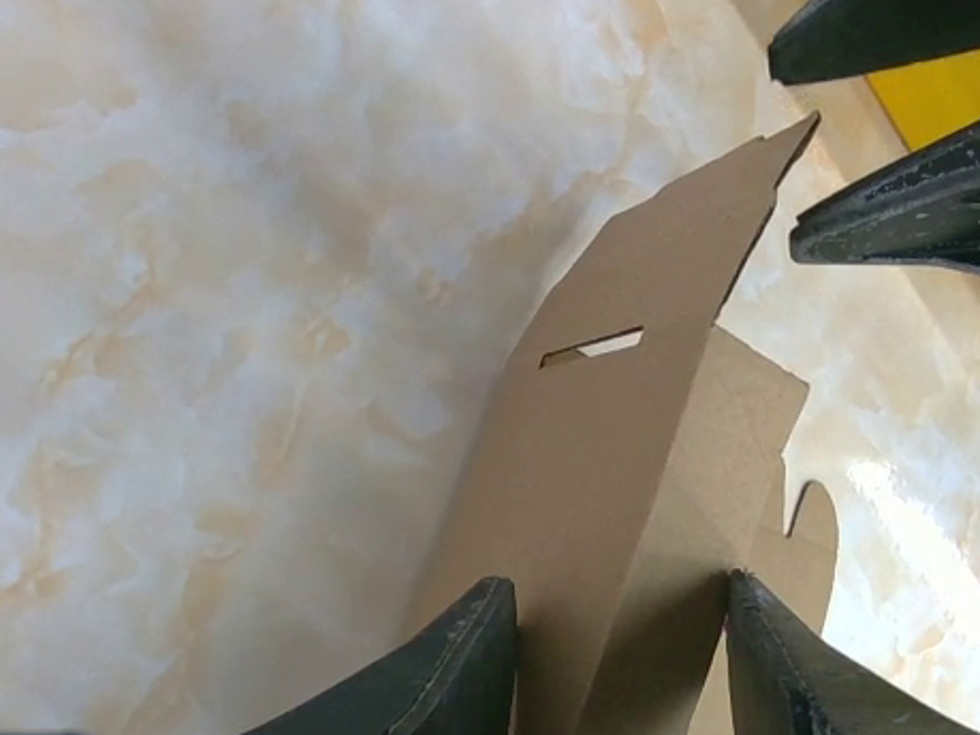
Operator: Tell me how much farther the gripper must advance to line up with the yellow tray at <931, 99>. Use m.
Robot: 0.194 m.
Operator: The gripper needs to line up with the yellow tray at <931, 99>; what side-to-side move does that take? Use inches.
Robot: Roughly 4.0 in to the right.
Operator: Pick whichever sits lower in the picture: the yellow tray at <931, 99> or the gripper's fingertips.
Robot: The gripper's fingertips are lower in the picture.
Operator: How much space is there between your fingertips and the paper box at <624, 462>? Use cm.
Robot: 2.4 cm from the fingertips.
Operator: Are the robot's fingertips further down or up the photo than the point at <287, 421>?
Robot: The robot's fingertips are further down in the photo.
